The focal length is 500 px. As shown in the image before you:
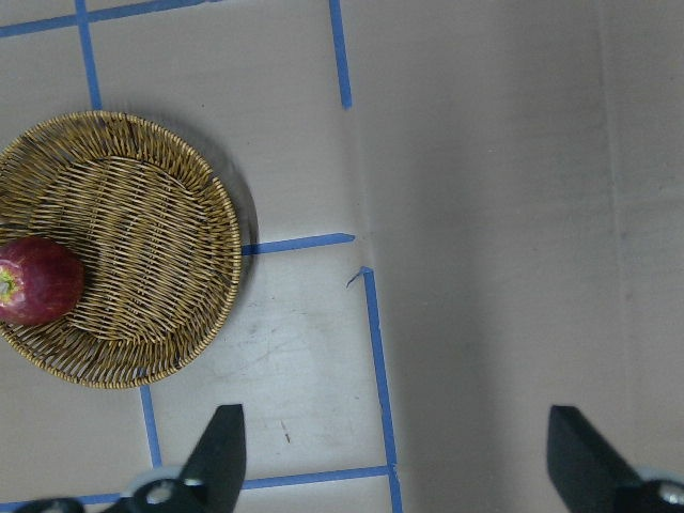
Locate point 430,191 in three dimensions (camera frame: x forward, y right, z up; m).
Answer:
(0.465, 0.073, 0.060)

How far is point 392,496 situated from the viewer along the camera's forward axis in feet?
1.64

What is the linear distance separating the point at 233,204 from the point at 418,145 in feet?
0.59

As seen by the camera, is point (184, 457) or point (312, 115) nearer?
point (312, 115)

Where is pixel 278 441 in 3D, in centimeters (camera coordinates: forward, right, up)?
(49.6, -7.3, -18.4)

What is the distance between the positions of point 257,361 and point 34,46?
359mm

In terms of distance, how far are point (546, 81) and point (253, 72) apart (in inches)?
10.46

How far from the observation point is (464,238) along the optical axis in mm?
470

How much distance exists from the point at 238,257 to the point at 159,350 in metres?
0.12

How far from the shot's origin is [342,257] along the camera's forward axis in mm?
475

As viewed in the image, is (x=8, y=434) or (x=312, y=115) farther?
(x=8, y=434)

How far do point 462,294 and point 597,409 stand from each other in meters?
0.18

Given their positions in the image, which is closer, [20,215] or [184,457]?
[20,215]

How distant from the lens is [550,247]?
469 millimetres

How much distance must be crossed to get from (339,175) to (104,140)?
0.21 m

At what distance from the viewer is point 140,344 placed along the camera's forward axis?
47.6 cm

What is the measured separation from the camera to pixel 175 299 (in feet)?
1.55

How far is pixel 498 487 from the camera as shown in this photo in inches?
19.65

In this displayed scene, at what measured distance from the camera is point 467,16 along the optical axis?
44.5 centimetres

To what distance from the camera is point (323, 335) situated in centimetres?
48.3

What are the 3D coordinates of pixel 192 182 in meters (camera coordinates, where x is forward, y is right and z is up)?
(0.453, -0.144, 0.067)
